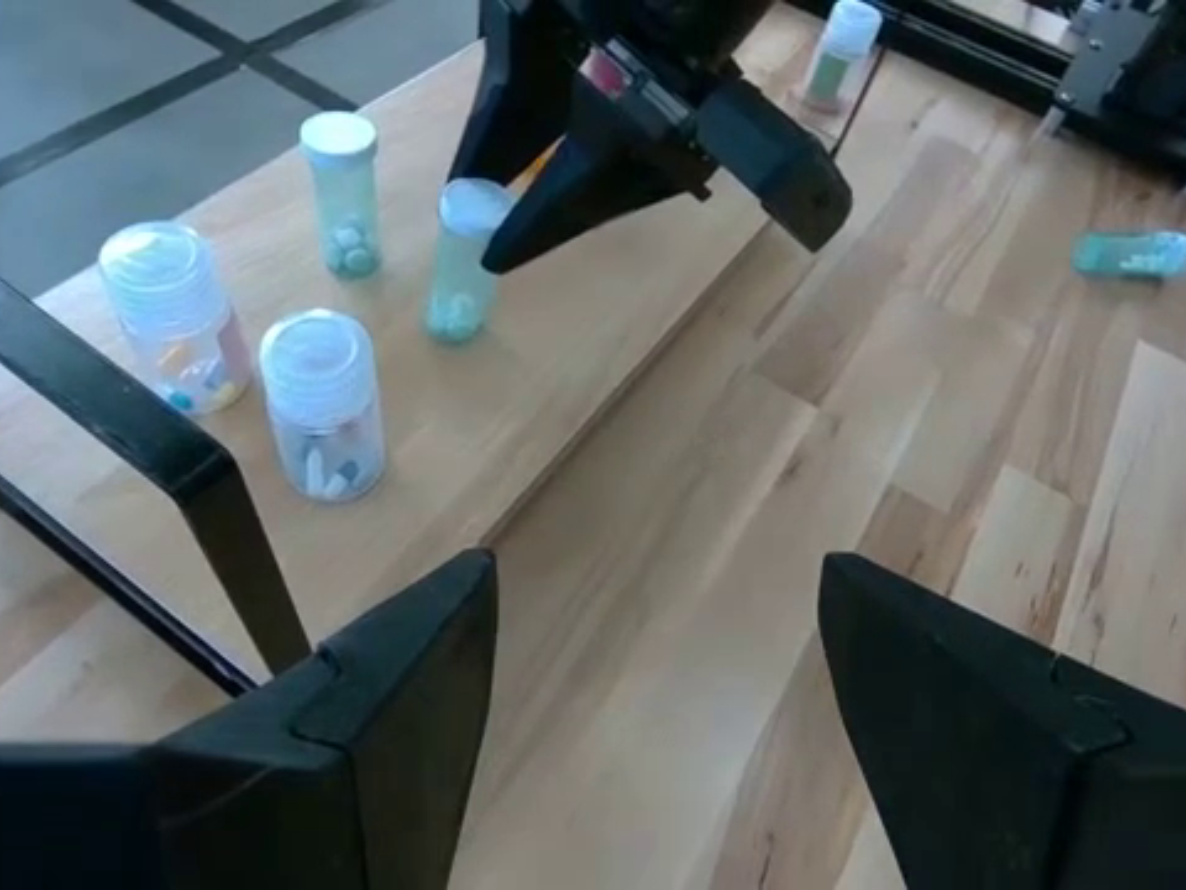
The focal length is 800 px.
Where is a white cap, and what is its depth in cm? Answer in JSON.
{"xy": [334, 134], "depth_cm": 28.4}
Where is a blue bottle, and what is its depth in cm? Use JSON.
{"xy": [1115, 255], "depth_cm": 47.8}
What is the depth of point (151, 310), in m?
0.242
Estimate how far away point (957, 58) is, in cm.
60.0
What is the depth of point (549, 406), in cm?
29.9
